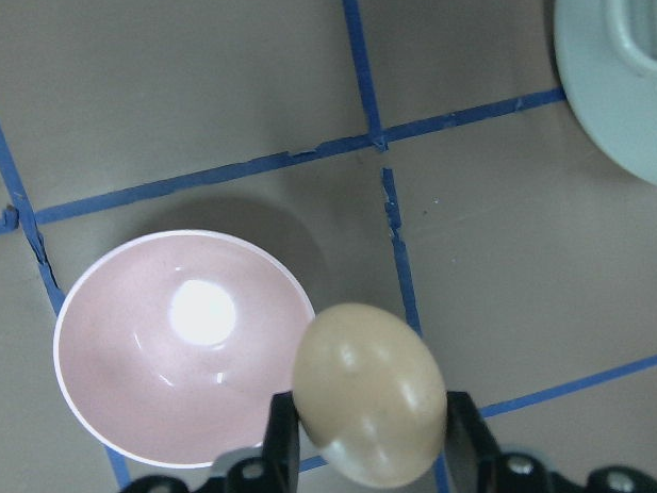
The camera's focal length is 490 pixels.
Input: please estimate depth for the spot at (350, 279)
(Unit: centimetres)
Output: 36.2 centimetres
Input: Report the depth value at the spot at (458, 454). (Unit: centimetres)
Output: 14.1 centimetres
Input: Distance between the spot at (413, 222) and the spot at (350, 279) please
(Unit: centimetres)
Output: 6.2 centimetres
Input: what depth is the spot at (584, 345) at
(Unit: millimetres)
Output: 401 millimetres
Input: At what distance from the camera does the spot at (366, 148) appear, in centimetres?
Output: 34.3 centimetres
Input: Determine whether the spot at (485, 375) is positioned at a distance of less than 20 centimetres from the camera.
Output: nope
